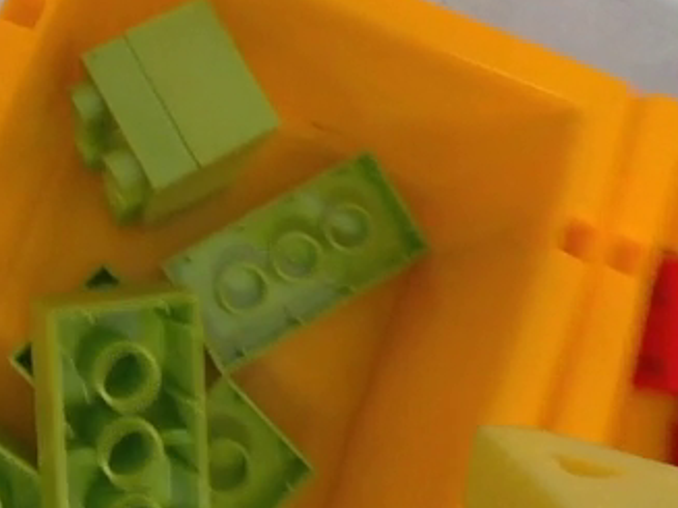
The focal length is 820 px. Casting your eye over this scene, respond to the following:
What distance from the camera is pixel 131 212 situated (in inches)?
7.49

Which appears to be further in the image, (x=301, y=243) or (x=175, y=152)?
(x=301, y=243)

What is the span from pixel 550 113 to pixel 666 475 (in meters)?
0.098

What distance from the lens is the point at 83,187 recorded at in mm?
209

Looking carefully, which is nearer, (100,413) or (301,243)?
(100,413)

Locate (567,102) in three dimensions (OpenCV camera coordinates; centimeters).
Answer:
(4.4, -3.0, 16.5)

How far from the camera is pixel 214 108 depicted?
0.158 m

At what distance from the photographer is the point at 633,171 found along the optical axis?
16.5 cm

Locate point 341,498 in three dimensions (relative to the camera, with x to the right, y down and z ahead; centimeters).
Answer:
(0.0, 5.9, 20.9)

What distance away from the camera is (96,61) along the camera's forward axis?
0.152 metres

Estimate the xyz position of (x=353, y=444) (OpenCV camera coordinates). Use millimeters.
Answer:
(3, 48, 216)

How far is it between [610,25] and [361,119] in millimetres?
104

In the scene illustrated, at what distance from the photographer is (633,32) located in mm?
264

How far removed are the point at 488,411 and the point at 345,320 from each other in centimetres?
7.4

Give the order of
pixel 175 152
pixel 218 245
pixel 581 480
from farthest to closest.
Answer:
pixel 218 245 > pixel 175 152 > pixel 581 480

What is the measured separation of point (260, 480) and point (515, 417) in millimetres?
76

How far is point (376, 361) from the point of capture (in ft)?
0.736

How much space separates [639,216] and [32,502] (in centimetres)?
14.0

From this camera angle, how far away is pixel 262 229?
0.686 ft

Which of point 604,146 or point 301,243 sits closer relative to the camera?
point 604,146

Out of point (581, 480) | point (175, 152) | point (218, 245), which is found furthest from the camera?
point (218, 245)

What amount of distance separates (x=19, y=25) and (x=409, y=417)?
117 millimetres

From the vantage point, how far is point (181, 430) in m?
0.172
